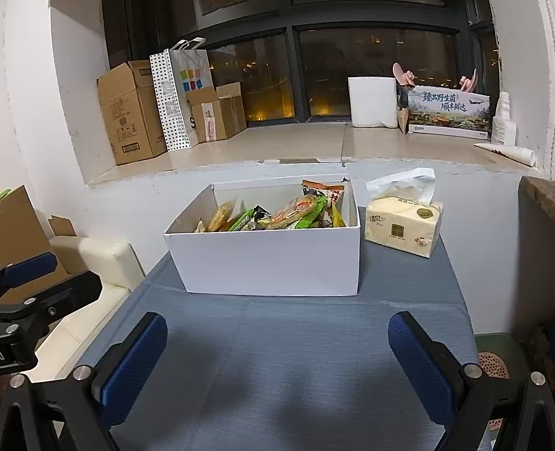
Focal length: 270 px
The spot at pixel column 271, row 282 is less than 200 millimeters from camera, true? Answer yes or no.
no
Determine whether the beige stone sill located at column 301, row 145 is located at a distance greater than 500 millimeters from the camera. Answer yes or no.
yes
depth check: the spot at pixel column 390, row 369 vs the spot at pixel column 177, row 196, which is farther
the spot at pixel column 177, row 196
